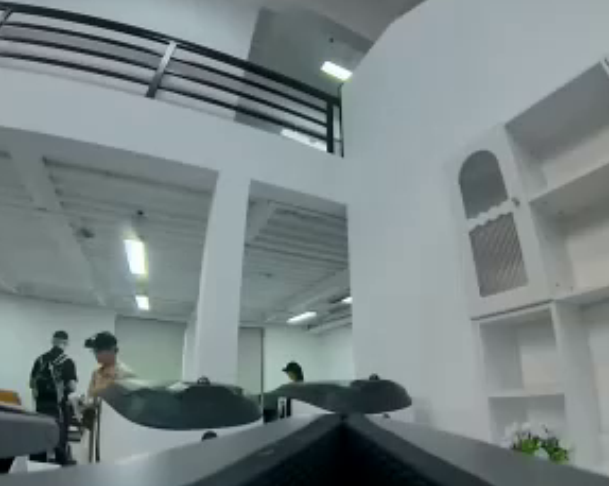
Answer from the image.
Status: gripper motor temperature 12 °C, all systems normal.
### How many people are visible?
Three people

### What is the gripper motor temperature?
The gripper motor temperature is 12 °C.

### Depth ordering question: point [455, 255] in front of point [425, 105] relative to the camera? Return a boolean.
true

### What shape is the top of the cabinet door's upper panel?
Rounded arch

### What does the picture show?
A low-angle view of a white indoor room with a black-railed upper level, white shelving with a plant on the right, and people wearing caps in the background.

